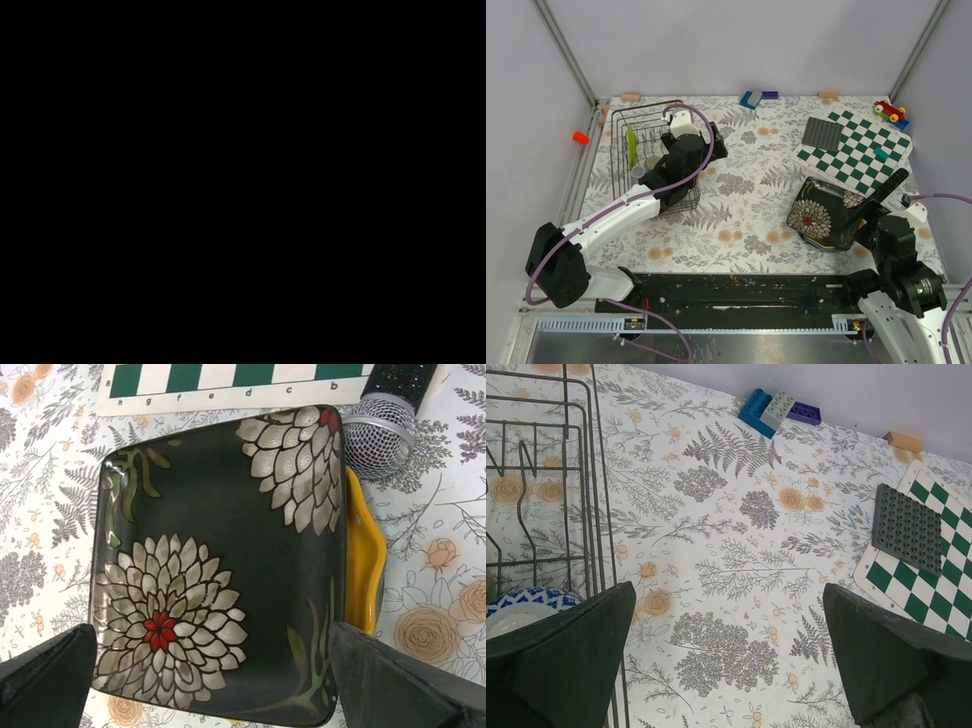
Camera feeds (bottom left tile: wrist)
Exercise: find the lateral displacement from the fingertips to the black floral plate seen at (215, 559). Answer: 0.2 cm right, more or less.
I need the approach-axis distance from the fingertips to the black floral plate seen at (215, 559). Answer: About 11.4 cm.
